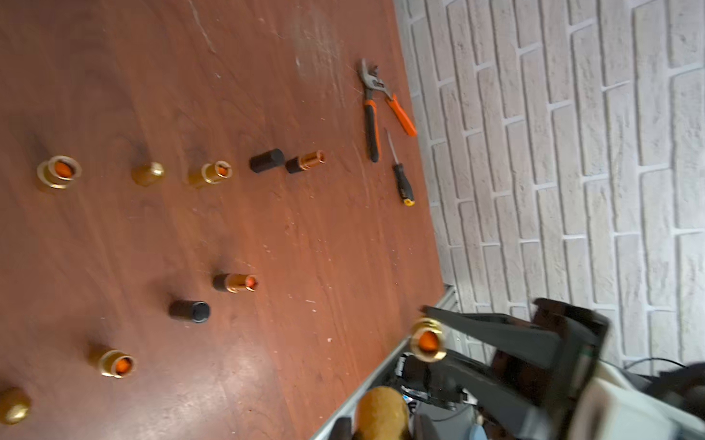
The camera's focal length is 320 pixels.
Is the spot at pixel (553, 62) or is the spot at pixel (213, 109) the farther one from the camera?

The spot at pixel (553, 62)

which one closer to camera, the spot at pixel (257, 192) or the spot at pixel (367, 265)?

The spot at pixel (257, 192)

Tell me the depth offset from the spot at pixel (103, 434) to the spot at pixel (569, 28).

11.4 in

